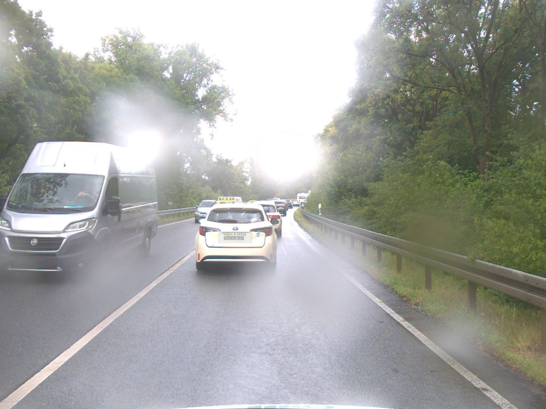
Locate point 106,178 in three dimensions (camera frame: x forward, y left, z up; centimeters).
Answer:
(1191, 363, 55)

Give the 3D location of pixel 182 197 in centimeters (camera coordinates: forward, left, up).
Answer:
(5900, 972, 71)

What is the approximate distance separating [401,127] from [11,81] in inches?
751

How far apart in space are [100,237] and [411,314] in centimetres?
627

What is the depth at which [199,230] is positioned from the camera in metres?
11.7

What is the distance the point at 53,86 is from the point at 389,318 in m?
20.1

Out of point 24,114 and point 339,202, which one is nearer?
point 24,114

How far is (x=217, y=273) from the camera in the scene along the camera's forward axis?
37.5 feet

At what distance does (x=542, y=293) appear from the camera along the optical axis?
18.8ft

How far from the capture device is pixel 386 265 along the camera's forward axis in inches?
506

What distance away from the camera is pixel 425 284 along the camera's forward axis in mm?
9906

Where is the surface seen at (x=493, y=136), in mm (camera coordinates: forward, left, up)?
(21864, -8689, 2546)

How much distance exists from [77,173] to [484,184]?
9.86 m

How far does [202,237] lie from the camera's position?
439 inches

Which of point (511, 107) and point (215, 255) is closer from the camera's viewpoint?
point (215, 255)

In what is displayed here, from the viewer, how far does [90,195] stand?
1208 centimetres

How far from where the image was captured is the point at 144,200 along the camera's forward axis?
46.4ft

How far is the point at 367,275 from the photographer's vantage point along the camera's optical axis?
447 inches

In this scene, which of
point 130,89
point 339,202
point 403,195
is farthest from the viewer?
point 130,89

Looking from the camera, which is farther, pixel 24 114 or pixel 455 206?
pixel 24 114

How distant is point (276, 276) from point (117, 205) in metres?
3.63

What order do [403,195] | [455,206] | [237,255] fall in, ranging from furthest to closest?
[403,195] > [455,206] > [237,255]

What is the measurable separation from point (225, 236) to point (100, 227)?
2514mm
